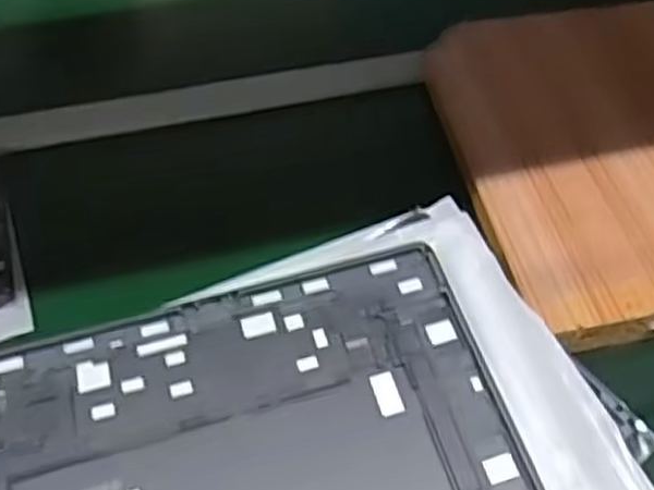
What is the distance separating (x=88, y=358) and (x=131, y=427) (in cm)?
4.2

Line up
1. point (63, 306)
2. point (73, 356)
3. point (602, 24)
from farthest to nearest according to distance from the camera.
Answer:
1. point (602, 24)
2. point (63, 306)
3. point (73, 356)

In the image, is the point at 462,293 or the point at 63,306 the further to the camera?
the point at 63,306

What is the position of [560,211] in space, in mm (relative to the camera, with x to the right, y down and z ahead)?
(165, -23, 564)

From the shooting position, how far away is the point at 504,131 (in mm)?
630

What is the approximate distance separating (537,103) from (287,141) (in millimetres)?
222

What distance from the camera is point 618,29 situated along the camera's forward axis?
28.28 inches

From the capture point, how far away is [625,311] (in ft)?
1.65

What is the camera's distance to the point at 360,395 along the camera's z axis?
394 mm

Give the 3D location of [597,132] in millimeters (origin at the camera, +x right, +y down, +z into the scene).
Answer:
(217, -90, 633)

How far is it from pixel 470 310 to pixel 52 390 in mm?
199

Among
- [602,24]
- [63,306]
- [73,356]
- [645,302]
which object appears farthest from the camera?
[602,24]

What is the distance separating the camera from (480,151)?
2.020 feet

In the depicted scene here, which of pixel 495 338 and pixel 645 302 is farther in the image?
pixel 645 302

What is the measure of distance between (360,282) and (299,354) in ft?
0.17

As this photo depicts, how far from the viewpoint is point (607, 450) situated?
0.37 m

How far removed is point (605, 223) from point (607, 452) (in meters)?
0.22

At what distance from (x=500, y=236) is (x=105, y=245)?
29.4 cm

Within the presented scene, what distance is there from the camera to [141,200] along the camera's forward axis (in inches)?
26.42

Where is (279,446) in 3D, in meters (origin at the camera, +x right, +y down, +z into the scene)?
(-0.020, 0.090, 0.383)

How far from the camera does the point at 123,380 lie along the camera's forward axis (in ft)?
1.31

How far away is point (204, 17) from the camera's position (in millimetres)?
1081

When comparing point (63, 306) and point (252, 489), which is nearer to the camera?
point (252, 489)
